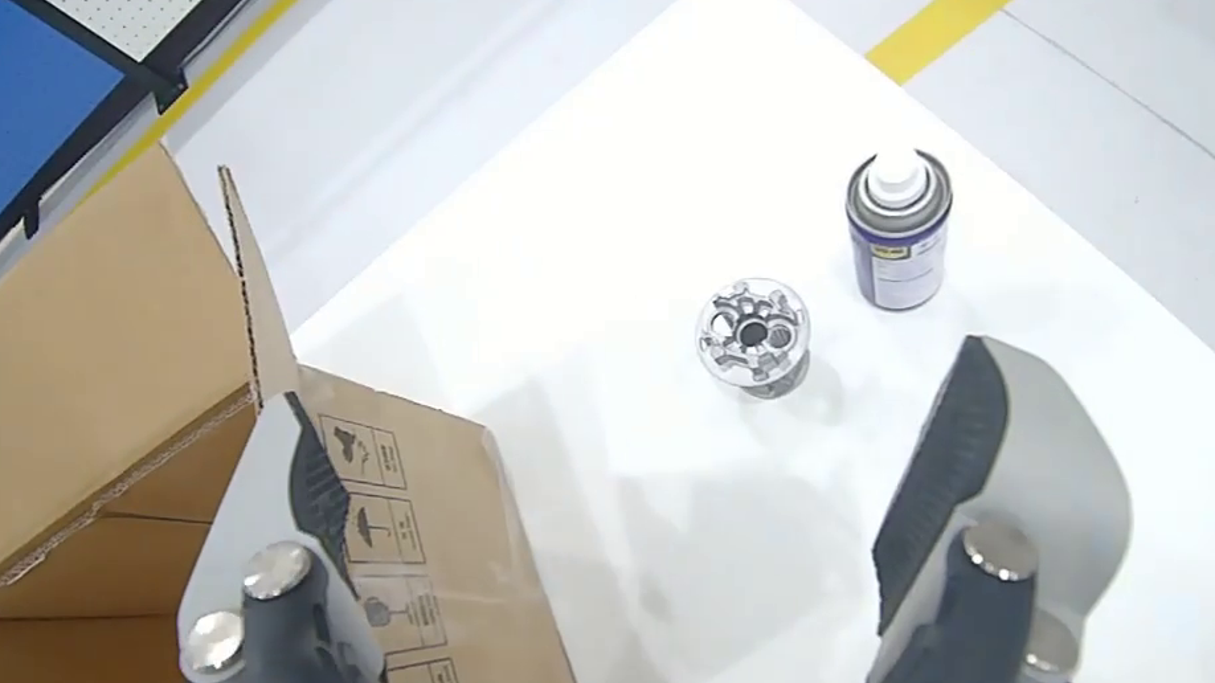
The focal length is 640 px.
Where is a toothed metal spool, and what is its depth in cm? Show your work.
Pixel: (753, 327)
Edges: (753, 277), (753, 395)
Size in the image = 395 - 277 = 118 px
Actual size ≈ 6.1 cm
Distance from the camera = focal length × actual size / size in the image = 640 × 6.1 / 118 = 33.1 cm
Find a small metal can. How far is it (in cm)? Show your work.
Pixel: (900, 191)
Edges: (850, 229), (946, 229)
Size in the image = 946 - 850 = 96 px
Actual size ≈ 4.2 cm
Distance from the camera = focal length × actual size / size in the image = 640 × 4.2 / 96 = 28.0 cm
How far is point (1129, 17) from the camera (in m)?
0.994
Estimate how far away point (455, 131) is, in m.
1.484
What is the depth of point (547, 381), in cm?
42.7
